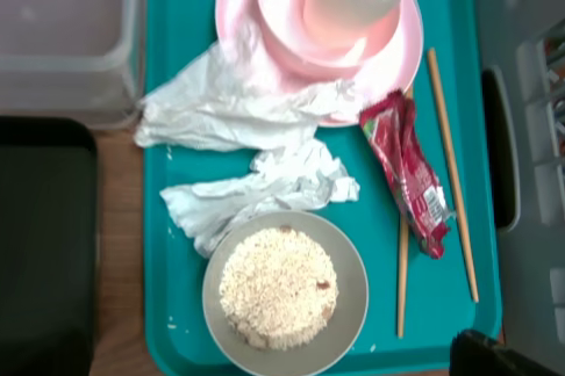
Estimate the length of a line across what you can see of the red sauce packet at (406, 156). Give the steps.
True size ≈ 13.0 cm
Endpoints: (381, 101), (443, 236)
Size in the image = √((443 - 381)² + (236 - 101)²) = 149 px
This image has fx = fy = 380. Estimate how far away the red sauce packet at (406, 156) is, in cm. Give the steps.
Distance from the camera = focal length · true size / size in the image = 380 · 13.0 / 149 = 33.2 cm
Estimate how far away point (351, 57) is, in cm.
31.9
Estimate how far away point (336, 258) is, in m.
0.31
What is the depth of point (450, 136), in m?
0.35
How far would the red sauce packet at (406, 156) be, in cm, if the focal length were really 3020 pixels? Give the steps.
Distance from the camera = focal length · true size / size in the image = 3020 · 13.0 / 149 = 263.5 cm
